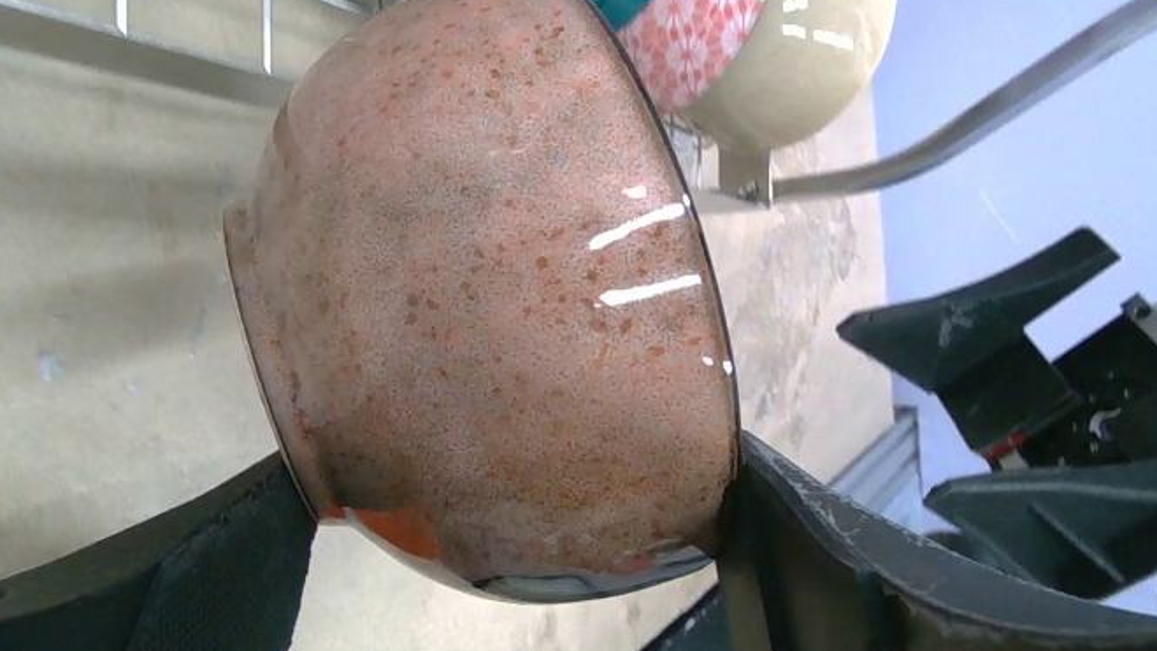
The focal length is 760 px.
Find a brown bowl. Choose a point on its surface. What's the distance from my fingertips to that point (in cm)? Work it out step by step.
Where the fingertips would meet: pixel (530, 447), depth ≈ 14.8 cm
Brown bowl: pixel (473, 272), depth ≈ 9.6 cm
Forward = object depth − fingertip depth = 9.6 − 14.8 = -5.2 cm
Right of the fingertips ≈ -0.5 cm
Down from the fingertips ≈ -3.1 cm
Straight-line distance = √(forward² + right² + down²) = √((-5.2)² + (-0.5)² + (-3.1)²) = 6.1 cm
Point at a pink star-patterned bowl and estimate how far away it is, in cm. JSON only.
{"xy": [685, 35], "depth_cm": 24.8}
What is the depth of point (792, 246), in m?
0.575
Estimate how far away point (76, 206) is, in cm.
21.6
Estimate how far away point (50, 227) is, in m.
0.211
